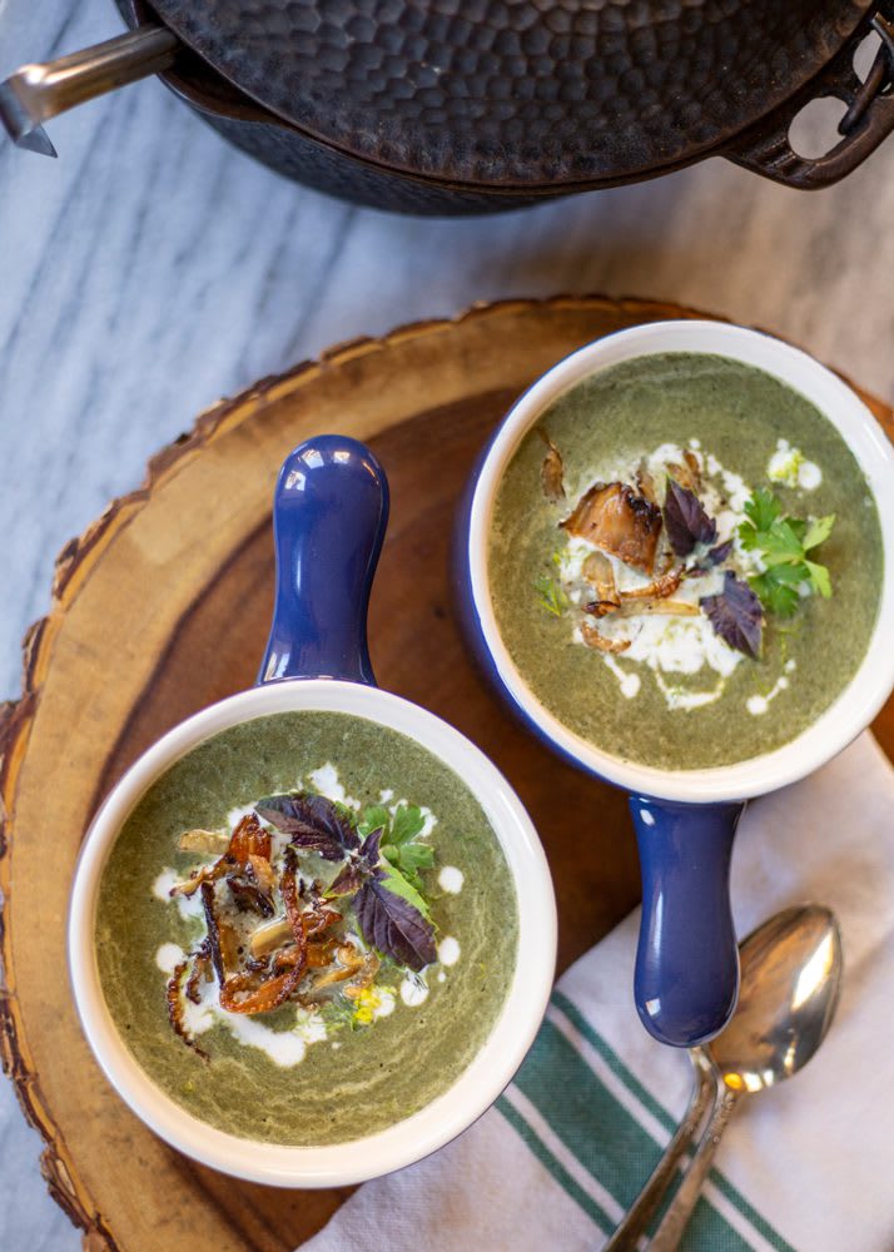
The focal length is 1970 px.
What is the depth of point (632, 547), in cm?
51.8
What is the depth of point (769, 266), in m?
0.62
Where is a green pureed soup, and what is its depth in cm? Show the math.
Position in the image: (307, 930)
Opposite edges: (247, 1137), (367, 724)
Size in pixels = √((367 - 247)² + (1137 - 724)²) = 430 px
Real size ≈ 10.8 cm
Depth = focal length × real size / size in pixels = 1970 × 10.8 / 430 = 49.5 cm
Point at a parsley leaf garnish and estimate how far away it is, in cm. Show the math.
Position in the image: (784, 552)
Opposite edges: (764, 487), (795, 610)
Size in pixels = √((795 - 764)² + (610 - 487)²) = 127 px
Real size ≈ 3.4 cm
Depth = focal length × real size / size in pixels = 1970 × 3.4 / 127 = 52.7 cm
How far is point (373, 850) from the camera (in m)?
0.49
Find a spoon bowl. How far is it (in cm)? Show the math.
Position in the image: (781, 999)
Opposite edges: (744, 1089), (819, 907)
Size in pixels = √((819 - 744)² + (1089 - 907)²) = 197 px
Real size ≈ 5.6 cm
Depth = focal length × real size / size in pixels = 1970 × 5.6 / 197 = 56.0 cm
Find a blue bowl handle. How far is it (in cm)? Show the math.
Position in the image: (685, 920)
Opposite edges: (683, 805), (688, 1046)
Size in pixels = √((688 - 683)² + (1046 - 805)²) = 241 px
Real size ≈ 6.2 cm
Depth = focal length × real size / size in pixels = 1970 × 6.2 / 241 = 50.7 cm
